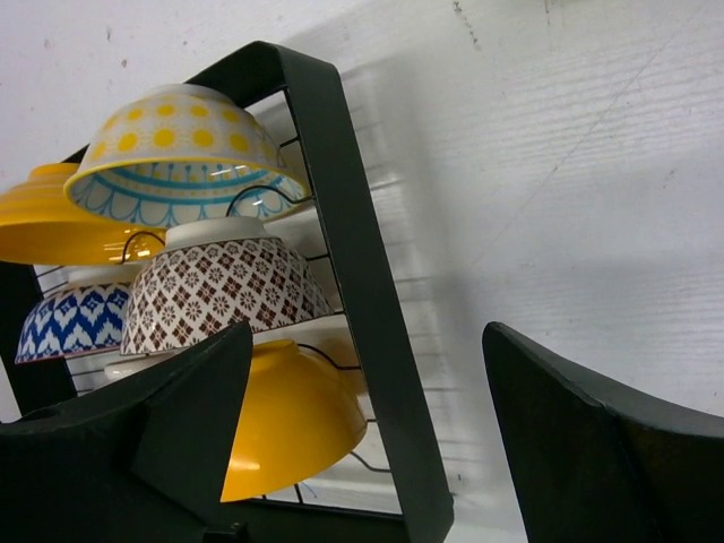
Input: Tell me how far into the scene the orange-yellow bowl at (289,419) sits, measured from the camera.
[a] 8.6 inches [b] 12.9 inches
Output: [a]
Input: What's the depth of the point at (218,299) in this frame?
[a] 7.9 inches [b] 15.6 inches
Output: [a]
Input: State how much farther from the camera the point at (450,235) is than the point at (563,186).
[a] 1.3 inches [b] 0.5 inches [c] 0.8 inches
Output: [a]
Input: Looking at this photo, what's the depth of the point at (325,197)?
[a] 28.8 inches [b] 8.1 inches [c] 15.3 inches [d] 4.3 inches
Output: [b]
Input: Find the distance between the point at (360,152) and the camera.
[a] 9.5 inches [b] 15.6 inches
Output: [a]
